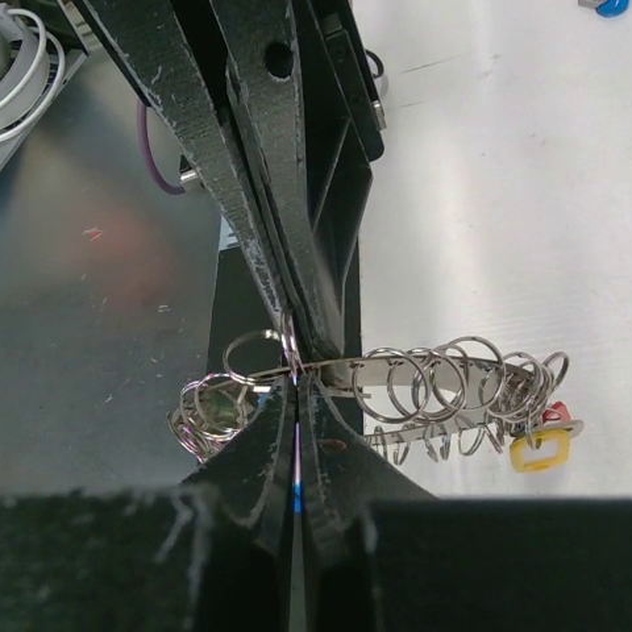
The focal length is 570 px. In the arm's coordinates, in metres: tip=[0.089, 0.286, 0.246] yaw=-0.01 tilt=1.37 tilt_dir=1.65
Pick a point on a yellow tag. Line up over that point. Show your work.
Yellow tag: at (556, 435)
Where the gripper would land: (446, 512)
Offset right in the image: about 0.069 m
Offset up in the image: about 0.038 m
Image right, in the arm's axes = (cos(yaw), sin(yaw)) = (cos(-0.01), sin(-0.01)) = (1.000, -0.010)
Image up, in the arm's axes = (-sin(yaw), cos(yaw)) = (0.010, 1.000)
Move = offset right * image right + offset up * image up = 0.069 * (1.000, -0.010) + 0.038 * (0.010, 1.000) = (0.069, 0.037) m
New position = tip + move = (0.089, 0.286) + (0.069, 0.037) = (0.158, 0.323) m
Length of the move = sqrt(0.069^2 + 0.037^2) = 0.078 m
Lined up before moving (within 0.02 m)? 0.078 >= 0.02, so no
